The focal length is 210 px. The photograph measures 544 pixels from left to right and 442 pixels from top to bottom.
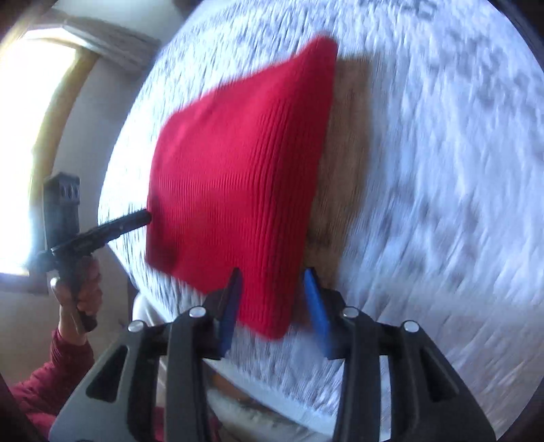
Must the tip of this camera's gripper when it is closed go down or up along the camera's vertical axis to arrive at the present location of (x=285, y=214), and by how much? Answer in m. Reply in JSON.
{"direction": "up", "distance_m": 0.043}

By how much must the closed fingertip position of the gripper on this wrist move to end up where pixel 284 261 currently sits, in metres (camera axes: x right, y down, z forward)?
(0.007, -0.011, 0.010)

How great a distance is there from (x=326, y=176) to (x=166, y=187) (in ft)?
0.594

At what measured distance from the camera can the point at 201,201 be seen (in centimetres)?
18.3

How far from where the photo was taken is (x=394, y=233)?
5.28 inches

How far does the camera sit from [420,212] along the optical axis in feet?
0.411

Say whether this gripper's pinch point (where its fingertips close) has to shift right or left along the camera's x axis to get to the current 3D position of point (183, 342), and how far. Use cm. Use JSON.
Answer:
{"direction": "left", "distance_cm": 3.2}

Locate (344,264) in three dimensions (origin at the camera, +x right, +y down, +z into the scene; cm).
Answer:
(5.5, 3.1, 15.0)

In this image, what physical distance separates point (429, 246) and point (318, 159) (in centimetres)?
10.4

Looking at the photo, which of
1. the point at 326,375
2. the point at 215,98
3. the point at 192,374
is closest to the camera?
the point at 192,374

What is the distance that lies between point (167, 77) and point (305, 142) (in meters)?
0.567

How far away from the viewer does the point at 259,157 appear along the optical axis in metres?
0.136

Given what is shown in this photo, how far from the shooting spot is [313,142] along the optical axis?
0.465 ft

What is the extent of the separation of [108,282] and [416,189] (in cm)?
155.5

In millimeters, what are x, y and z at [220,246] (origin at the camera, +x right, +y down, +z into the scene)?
(-43, 19, 169)

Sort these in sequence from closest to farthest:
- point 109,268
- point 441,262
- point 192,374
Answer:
point 192,374 < point 441,262 < point 109,268

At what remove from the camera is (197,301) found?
230 mm

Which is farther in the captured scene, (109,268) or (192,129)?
(109,268)

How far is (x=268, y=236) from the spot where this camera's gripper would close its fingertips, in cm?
3.0

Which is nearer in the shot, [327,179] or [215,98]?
[327,179]

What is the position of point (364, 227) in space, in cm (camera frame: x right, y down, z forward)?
(6.9, 0.3, 14.7)

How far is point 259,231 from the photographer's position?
5.52 inches

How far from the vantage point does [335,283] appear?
0.494ft

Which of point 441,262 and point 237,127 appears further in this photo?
point 237,127

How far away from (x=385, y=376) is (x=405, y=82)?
10.16 inches

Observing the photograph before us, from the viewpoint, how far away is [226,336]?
0.243 ft

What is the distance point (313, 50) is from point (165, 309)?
0.379 meters
